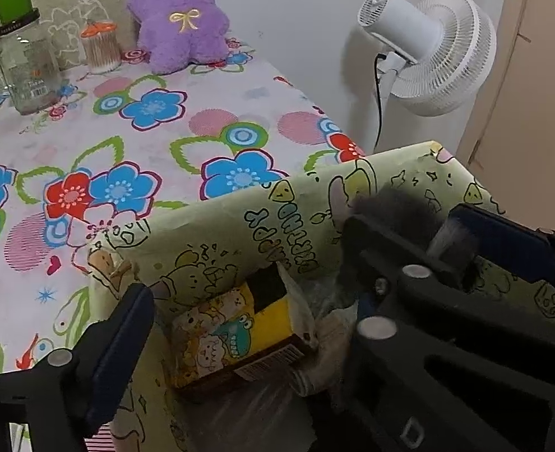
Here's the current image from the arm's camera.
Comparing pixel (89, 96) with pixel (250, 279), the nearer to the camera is pixel (250, 279).
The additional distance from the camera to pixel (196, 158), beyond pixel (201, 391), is 159 mm.
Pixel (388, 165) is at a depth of 175 mm.
